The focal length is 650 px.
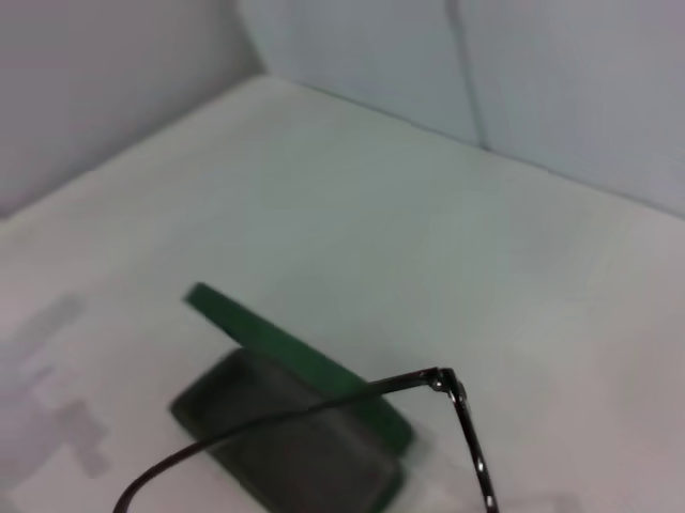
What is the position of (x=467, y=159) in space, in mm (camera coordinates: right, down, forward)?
(109, -92, 603)

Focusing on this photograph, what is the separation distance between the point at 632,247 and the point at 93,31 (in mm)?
581

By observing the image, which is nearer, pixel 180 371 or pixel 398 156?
pixel 180 371

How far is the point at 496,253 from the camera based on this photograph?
0.50 m

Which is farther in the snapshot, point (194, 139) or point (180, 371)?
point (194, 139)

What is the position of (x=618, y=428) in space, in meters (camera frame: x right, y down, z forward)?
(0.148, 0.094, 0.362)

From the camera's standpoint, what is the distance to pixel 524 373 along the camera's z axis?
1.328 ft

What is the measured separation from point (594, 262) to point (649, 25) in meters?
0.16

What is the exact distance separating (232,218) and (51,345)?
19.7 centimetres

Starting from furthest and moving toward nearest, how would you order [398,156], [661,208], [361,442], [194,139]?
1. [194,139]
2. [398,156]
3. [661,208]
4. [361,442]

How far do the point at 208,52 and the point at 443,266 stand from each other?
0.46 m

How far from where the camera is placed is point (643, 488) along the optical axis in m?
0.33

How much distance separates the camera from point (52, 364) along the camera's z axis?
1.745 ft

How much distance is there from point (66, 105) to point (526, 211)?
0.51 meters

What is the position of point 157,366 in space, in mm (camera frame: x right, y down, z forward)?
(-147, 83, 498)

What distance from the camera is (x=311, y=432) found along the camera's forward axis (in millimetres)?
403

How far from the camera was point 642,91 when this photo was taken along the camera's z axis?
42.5 centimetres

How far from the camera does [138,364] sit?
50.4 cm

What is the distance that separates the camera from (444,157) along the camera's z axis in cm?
61.8

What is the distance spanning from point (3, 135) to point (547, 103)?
54.6 cm

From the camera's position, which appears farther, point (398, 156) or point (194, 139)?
point (194, 139)

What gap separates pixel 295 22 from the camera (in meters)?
0.73

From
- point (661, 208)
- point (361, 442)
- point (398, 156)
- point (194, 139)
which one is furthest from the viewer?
point (194, 139)
